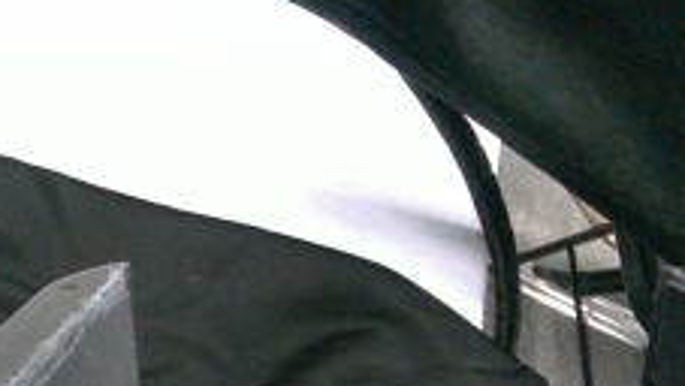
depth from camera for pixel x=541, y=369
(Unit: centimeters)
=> About 113.7cm.
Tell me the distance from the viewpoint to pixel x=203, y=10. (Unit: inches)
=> Estimated at 10.6in.
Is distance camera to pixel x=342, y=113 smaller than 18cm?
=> nope
